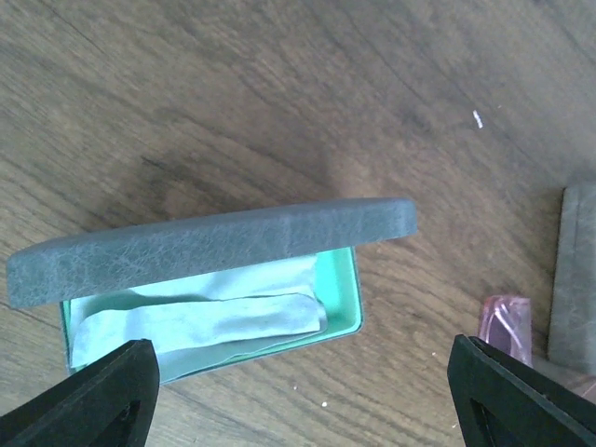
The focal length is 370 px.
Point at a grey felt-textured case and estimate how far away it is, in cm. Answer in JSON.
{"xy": [71, 267], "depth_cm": 11.4}
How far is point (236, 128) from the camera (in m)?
0.22
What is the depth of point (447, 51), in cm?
28.7
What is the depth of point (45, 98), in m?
0.19
